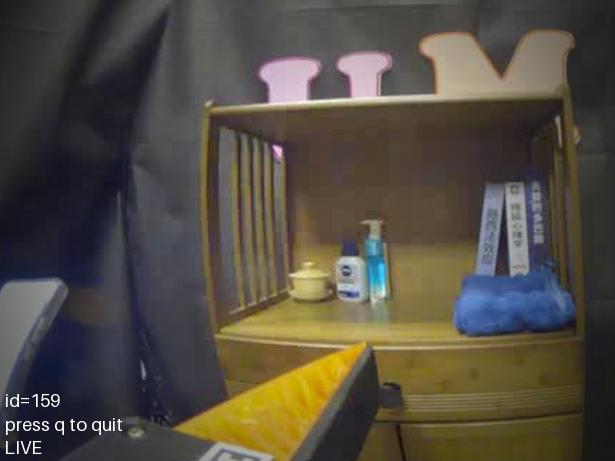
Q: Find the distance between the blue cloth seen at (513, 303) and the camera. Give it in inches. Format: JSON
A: {"value_in": 24.2}
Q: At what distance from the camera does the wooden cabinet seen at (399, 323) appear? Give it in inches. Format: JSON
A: {"value_in": 30.5}
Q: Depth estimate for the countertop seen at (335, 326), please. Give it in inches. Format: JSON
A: {"value_in": 31.0}
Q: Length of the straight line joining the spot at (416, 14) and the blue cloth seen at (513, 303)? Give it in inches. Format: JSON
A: {"value_in": 31.8}
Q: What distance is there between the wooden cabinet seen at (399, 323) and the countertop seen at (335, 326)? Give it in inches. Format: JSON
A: {"value_in": 4.3}
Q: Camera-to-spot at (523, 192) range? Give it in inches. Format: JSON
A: {"value_in": 30.1}
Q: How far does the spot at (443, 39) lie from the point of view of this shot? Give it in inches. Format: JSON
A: {"value_in": 38.2}
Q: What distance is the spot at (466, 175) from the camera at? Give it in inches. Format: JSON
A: {"value_in": 38.2}
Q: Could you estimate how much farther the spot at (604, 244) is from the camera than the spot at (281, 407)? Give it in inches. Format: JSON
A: {"value_in": 31.1}
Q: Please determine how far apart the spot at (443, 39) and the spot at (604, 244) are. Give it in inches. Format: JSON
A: {"value_in": 26.8}
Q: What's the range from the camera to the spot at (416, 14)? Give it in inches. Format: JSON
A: {"value_in": 38.8}
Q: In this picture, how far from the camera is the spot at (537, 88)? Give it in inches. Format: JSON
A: {"value_in": 36.1}
